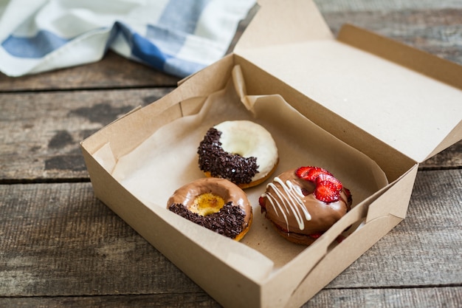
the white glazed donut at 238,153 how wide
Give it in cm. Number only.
8.4
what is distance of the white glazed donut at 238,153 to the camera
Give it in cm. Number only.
93.4
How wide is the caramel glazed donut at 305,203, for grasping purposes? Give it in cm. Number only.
8.6
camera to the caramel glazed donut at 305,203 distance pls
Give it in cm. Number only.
82.4
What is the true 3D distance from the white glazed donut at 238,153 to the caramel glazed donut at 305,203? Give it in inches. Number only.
5.3
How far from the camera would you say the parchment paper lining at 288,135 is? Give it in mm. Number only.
941
